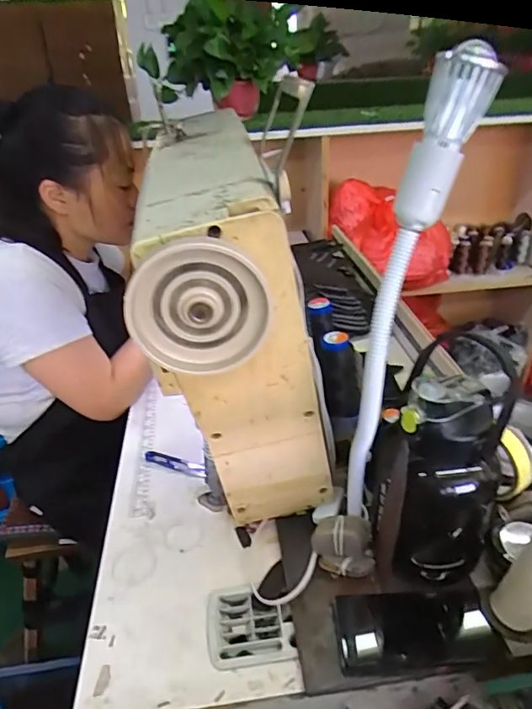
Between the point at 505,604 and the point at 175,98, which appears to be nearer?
the point at 505,604

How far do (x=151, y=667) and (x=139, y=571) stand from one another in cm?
11.5

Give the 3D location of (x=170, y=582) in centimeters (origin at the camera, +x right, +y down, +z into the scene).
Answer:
(-11.2, 26.7, 56.8)

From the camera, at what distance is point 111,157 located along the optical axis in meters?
0.74

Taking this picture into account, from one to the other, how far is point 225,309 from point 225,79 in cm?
140.0

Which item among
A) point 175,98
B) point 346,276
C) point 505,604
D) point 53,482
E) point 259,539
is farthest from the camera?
point 175,98

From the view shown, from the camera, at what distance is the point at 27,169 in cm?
77.2

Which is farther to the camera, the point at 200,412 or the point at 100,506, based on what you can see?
the point at 100,506

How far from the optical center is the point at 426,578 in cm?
52.3

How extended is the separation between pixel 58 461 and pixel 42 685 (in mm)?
625

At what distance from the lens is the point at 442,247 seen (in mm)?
1589

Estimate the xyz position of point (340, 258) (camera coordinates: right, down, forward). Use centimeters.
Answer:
(20.2, -25.9, 131.4)

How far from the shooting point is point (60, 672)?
110.9 centimetres

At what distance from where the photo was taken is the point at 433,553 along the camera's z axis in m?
0.53

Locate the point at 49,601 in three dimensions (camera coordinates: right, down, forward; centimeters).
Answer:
(-49.6, 56.5, 110.7)

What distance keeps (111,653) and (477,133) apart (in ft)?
6.87

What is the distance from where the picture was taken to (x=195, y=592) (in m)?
0.56

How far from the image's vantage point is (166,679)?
0.48m

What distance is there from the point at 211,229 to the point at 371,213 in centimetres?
130.4

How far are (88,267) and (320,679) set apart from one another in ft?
2.34

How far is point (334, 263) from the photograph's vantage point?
130.4 centimetres

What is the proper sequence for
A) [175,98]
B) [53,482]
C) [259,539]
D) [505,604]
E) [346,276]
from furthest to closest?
[175,98], [346,276], [53,482], [259,539], [505,604]

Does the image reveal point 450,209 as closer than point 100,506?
No
